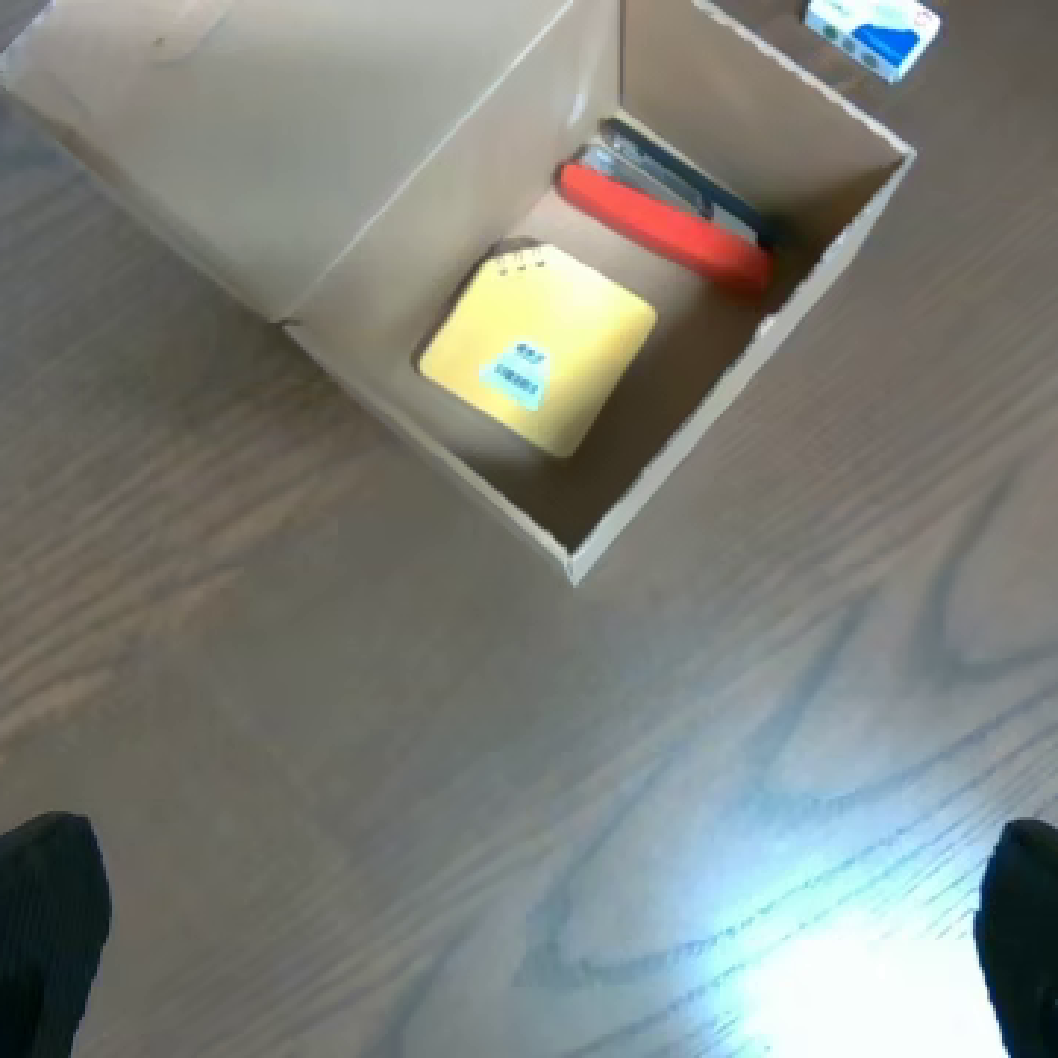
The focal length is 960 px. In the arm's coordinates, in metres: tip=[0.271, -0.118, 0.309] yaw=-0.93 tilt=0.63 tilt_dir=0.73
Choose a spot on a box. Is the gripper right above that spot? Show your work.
Box: at (333, 136)
Spot straight below the gripper: (579, 737)
Offset right in the picture ≈ -0.091 m
Offset up in the picture ≈ 0.223 m
Picture right, in the arm's axes = (cos(yaw), sin(yaw)) = (cos(-0.93), sin(-0.93)) = (0.598, -0.802)
Picture up, in the arm's axes = (-sin(yaw), cos(yaw)) = (0.802, 0.598)
Move = offset right · picture right + offset up · picture up = -0.091 · (0.598, -0.802) + 0.223 · (0.802, 0.598) = (0.124, 0.206) m
Target = tip + move = (0.271, -0.118) + (0.124, 0.206) = (0.395, 0.088) m
Distance to move = √(0.124² + 0.206²) = 0.240 m
Lined up (within 0.02 m)? 0.240 ≥ 0.02, so no
